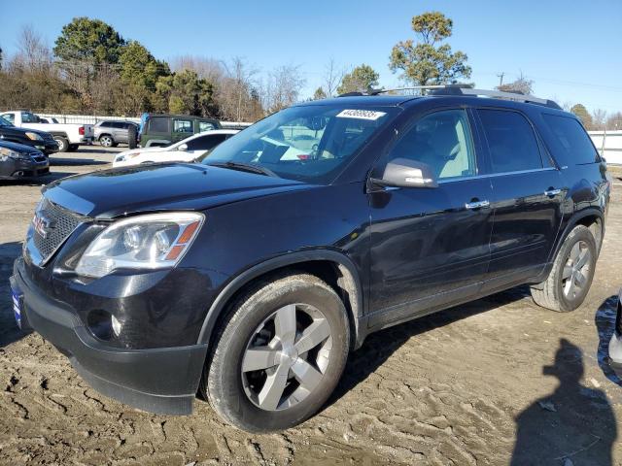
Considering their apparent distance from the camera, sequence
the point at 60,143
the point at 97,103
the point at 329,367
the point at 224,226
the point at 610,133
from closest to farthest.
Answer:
the point at 224,226 < the point at 329,367 < the point at 60,143 < the point at 610,133 < the point at 97,103

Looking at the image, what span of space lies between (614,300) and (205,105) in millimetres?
42831

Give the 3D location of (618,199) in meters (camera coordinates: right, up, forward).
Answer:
(8.22, 0.90, 13.59)

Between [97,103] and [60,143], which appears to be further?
[97,103]

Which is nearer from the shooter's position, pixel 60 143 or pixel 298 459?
pixel 298 459

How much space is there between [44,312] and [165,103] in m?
45.3

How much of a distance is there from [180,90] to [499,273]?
4384 centimetres

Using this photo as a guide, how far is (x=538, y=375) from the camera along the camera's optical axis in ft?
11.7

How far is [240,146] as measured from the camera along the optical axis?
3.80m

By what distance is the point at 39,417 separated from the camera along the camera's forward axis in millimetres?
2725

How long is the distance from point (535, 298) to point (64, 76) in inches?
1977

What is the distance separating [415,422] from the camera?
2898 millimetres

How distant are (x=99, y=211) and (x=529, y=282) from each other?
136 inches

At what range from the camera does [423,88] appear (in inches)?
169

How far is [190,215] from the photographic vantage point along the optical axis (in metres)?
2.32

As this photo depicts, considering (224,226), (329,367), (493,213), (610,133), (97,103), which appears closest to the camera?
(224,226)

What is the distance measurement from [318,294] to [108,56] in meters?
54.0

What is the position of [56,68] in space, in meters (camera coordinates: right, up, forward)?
(-22.95, 14.87, 45.88)

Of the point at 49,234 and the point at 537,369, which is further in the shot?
the point at 537,369

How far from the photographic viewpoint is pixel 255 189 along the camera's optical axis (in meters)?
2.65

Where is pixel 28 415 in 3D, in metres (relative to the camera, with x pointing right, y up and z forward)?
(-1.52, -0.98, 2.74)

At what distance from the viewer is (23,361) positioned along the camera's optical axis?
10.9ft

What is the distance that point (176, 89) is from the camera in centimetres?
4394
